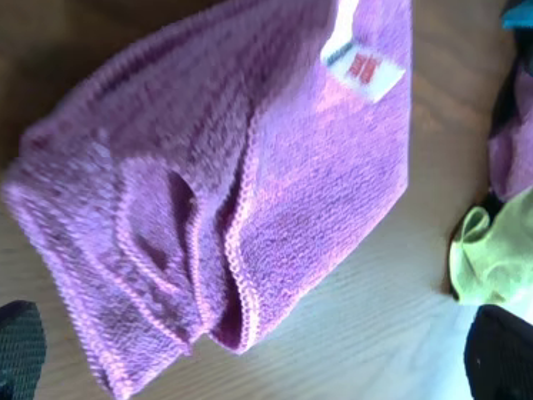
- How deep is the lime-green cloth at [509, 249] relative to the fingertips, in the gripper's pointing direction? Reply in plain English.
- Roughly 27.3 cm.
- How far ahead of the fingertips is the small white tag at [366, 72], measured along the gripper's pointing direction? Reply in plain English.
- Still 6.7 cm.
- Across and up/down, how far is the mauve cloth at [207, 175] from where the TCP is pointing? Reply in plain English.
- Roughly 0.9 cm left and 2.5 cm up.
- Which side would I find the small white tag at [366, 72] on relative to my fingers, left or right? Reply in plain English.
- My answer: right.
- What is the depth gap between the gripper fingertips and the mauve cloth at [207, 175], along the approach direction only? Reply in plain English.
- I'd say 2.0 cm.
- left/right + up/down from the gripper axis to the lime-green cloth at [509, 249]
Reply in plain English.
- Move 23.5 cm right and 18.2 cm down.
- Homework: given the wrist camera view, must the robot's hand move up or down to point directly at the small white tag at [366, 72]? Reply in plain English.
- Up, toward the small white tag at [366, 72].
